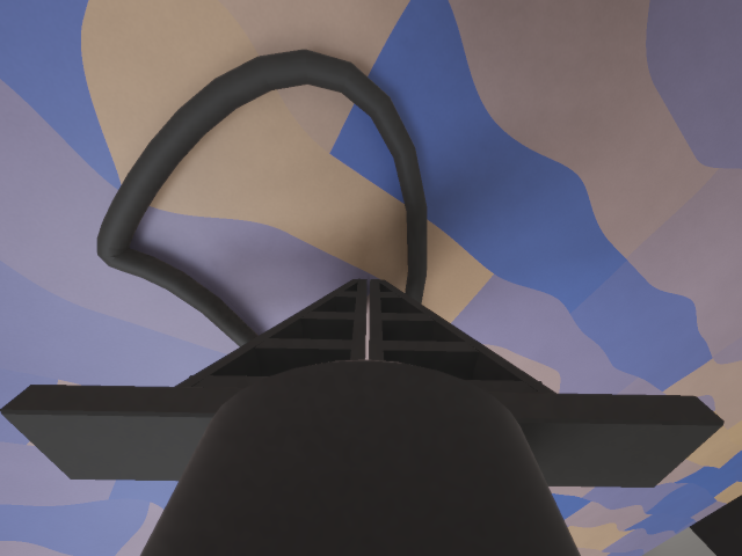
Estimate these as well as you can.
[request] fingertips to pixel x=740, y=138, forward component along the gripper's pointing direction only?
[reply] Still 3.3cm.
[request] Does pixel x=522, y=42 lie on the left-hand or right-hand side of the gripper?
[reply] Looks like right.
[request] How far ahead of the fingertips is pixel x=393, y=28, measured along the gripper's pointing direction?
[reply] Roughly 0.8cm.
